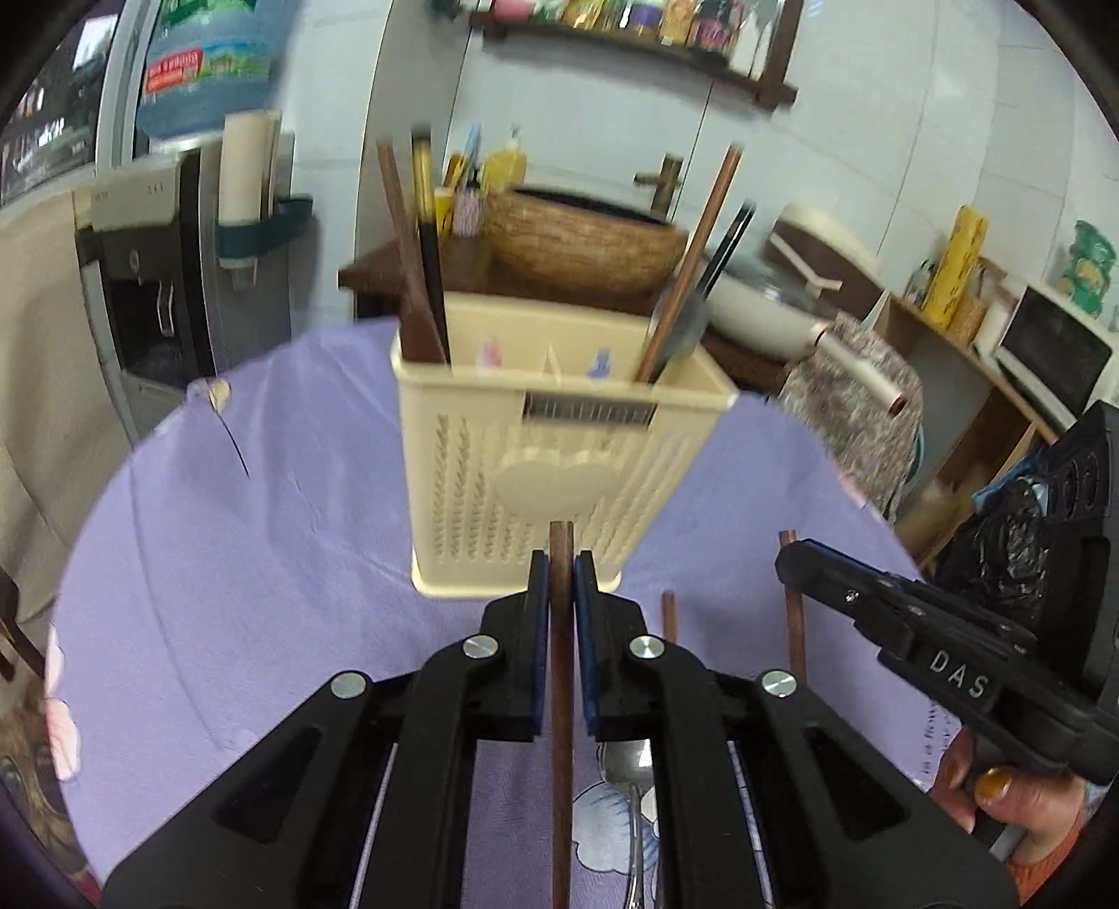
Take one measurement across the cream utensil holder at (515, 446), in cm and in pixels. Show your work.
Physical size ≈ 13.1 cm
Opposite edges: (403, 449), (713, 428)
Apparent size = √((713 − 403)² + (449 − 428)²) = 311 px
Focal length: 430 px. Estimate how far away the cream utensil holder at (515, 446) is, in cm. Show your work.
Depth = focal length × physical size / apparent size = 430 × 13.1 / 311 = 18.1 cm
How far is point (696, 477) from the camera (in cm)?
37.5
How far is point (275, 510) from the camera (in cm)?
24.9
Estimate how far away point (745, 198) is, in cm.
85.7
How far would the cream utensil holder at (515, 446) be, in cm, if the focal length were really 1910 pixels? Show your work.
Depth = focal length × physical size / apparent size = 1910 × 13.1 / 311 = 80.5 cm
